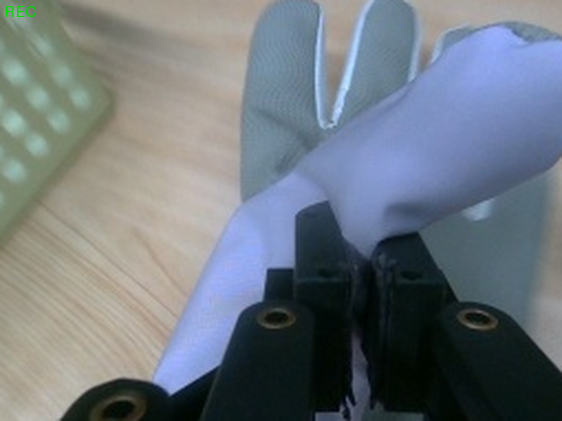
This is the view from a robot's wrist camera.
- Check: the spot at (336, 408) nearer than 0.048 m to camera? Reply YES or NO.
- NO
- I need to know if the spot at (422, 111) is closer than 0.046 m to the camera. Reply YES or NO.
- NO
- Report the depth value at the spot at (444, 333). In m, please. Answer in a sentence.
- I'd say 0.069 m.
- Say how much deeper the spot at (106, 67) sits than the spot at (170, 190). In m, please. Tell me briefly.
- Roughly 0.049 m.
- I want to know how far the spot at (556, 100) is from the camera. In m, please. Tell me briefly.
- 0.079 m.
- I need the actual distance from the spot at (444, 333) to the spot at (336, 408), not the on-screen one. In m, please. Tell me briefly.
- approx 0.023 m
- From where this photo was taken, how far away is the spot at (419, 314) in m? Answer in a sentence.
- I'd say 0.075 m.
